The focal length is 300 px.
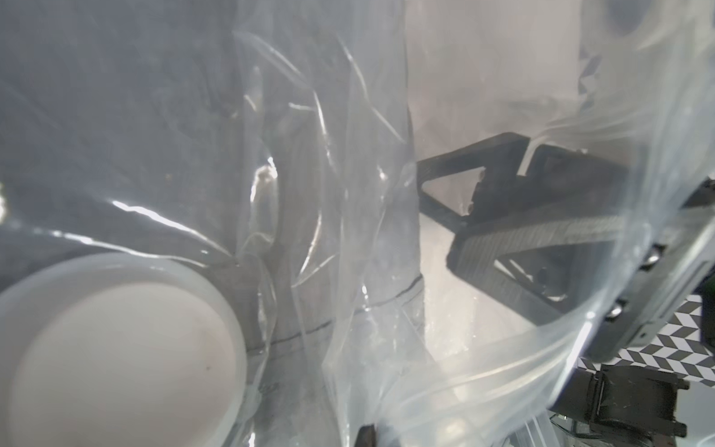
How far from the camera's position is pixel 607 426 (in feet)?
1.10

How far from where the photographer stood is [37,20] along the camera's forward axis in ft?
0.20

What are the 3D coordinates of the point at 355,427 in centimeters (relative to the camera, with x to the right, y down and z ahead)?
(-0.2, 11.5, 17.4)

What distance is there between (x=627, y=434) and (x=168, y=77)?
487 millimetres

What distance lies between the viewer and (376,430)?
8.2 centimetres

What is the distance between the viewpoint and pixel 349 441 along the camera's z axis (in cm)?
17.4

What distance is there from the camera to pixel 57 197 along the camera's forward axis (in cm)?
6.3

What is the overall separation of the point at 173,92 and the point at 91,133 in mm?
20

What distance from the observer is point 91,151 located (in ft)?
0.22

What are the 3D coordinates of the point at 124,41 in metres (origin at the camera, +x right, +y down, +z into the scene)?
(-0.054, -0.039, 0.069)

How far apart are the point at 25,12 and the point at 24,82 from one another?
0.041 feet

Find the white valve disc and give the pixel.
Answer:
[91,383]

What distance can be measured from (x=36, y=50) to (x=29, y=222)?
0.109 feet

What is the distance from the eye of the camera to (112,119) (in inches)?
2.72

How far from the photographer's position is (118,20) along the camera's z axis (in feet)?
0.23
